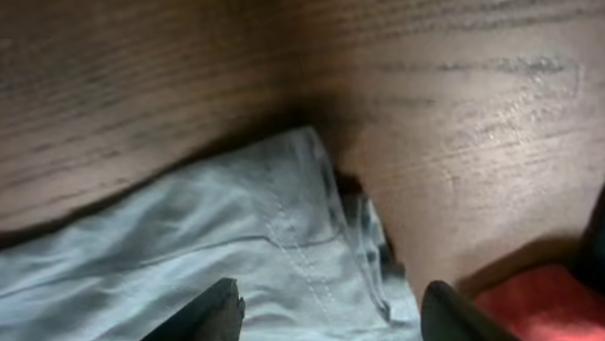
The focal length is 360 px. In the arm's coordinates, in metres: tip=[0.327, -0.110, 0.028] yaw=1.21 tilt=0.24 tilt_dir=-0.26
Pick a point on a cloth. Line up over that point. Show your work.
Cloth: pixel (243, 218)
Spot straight below the gripper: (328, 223)
Offset right in the image ≈ -0.027 m
Offset up in the image ≈ 0.001 m
Image right, in the arm's axes = (cos(yaw), sin(yaw)) = (cos(1.21), sin(1.21)) = (0.353, 0.936)
Image up, in the arm's axes = (-sin(yaw), cos(yaw)) = (-0.936, 0.353)
Move = offset right · image right + offset up · image up = -0.027 · (0.353, 0.936) + 0.001 · (-0.936, 0.353) = (-0.010, -0.025) m
New position = tip + move = (0.327, -0.110) + (-0.010, -0.025) = (0.317, -0.135) m
Distance to move = √((-0.010)² + (-0.025)²) = 0.027 m
Lined up before moving (within 0.02 m)? 0.027 ≥ 0.02, so no
